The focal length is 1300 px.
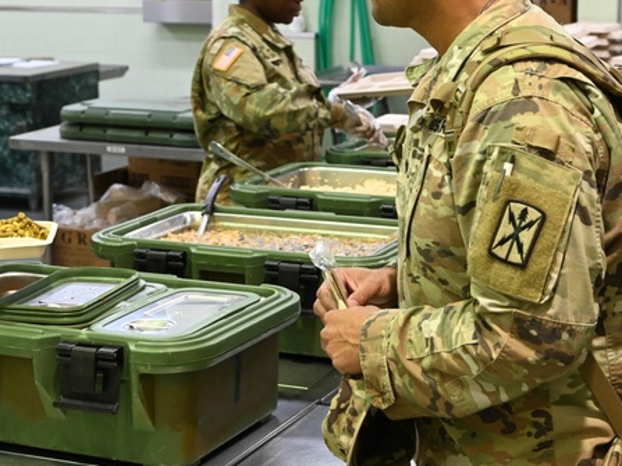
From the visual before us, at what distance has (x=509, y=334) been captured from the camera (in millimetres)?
1445

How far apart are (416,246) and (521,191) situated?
0.22 m

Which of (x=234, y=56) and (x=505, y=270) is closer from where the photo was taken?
(x=505, y=270)

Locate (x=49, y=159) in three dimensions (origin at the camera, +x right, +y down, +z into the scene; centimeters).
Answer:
(-130, -37, 645)

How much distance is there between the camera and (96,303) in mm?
2130

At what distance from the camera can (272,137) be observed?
4.12 metres

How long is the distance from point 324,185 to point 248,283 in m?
1.09

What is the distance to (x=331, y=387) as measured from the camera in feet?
8.09

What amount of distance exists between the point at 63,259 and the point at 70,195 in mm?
2972

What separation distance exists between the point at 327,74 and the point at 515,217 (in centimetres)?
489

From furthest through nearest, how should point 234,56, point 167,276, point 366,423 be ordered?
point 234,56 > point 167,276 > point 366,423

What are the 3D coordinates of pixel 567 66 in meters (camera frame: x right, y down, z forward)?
(0.30, -0.19, 1.50)

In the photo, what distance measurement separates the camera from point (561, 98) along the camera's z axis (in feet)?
4.82

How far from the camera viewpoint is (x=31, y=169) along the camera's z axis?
25.5ft

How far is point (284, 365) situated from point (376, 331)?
104 centimetres

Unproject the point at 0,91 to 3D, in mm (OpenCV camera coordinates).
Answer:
(-1832, -838, 7646)

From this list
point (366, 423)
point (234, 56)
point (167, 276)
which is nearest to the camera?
point (366, 423)

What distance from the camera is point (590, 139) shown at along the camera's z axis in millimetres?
1468

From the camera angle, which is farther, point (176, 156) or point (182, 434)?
point (176, 156)

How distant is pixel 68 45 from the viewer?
10.5 meters

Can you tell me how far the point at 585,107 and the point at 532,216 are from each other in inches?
6.3

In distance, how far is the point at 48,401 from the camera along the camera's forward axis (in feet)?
6.60

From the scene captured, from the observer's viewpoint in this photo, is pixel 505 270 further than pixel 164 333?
No
